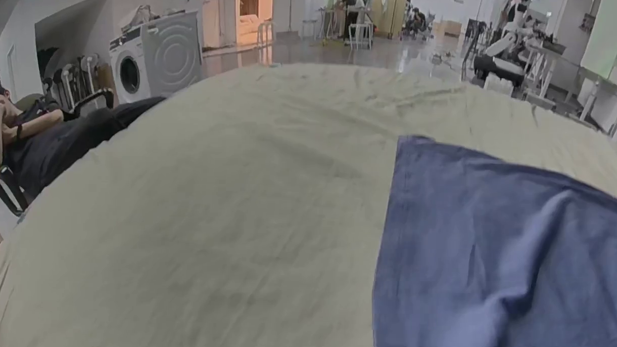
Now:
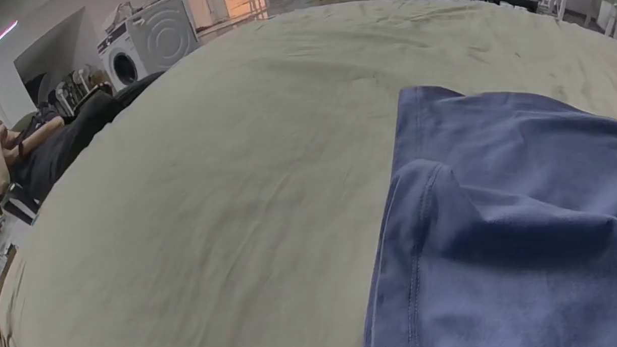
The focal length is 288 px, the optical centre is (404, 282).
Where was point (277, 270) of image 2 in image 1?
out of view
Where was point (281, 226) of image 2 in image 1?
[258, 323]
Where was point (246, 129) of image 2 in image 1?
[233, 210]
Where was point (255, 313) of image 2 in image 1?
out of view
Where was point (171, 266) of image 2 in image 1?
[161, 335]
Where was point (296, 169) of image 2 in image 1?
[274, 268]
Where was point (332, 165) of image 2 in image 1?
[303, 271]
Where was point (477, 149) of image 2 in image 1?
[424, 272]
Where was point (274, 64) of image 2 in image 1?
[265, 135]
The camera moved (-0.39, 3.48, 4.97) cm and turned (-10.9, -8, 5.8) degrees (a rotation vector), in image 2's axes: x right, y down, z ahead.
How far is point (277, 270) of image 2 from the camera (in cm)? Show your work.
Match in image 1: out of view, so can't triangulate
Depth ≈ 14.8 cm
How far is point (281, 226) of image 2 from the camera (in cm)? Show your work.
Match in image 1: (258, 323)
Lens distortion: too large to triangulate
Depth ≈ 16.3 cm
